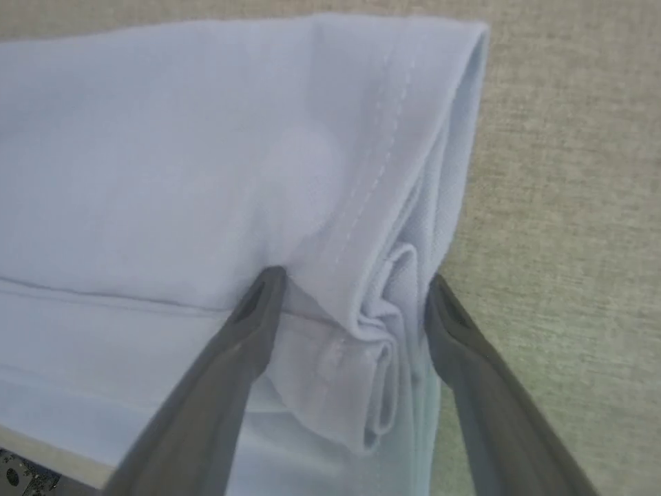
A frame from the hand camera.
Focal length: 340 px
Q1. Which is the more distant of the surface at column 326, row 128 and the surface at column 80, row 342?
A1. the surface at column 80, row 342

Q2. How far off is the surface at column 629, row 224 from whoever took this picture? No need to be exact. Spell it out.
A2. eight centimetres

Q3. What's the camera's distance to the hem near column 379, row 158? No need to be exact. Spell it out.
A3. eight centimetres

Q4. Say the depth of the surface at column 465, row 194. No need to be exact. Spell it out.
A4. nine centimetres

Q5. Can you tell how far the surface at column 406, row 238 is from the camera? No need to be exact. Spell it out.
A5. nine centimetres

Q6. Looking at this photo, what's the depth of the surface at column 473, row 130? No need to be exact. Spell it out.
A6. eight centimetres

